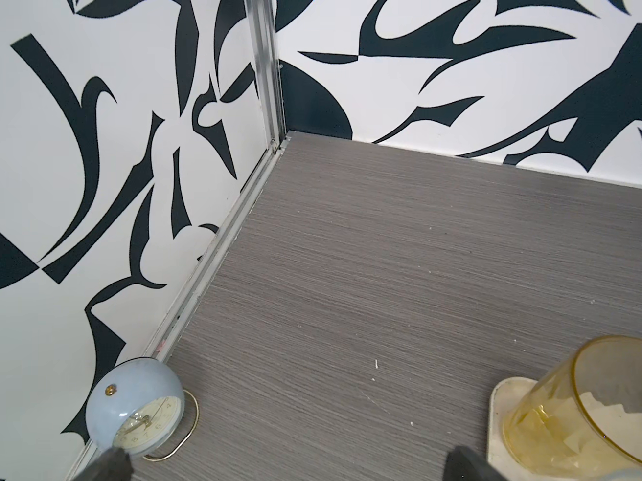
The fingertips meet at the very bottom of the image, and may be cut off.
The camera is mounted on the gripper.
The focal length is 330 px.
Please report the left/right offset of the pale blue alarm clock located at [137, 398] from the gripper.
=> Maybe 5.0 in left.
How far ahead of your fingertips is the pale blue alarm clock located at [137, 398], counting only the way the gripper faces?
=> Approx. 6.2 in.
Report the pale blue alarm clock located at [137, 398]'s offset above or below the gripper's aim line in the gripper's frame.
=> Move 5.1 in down.
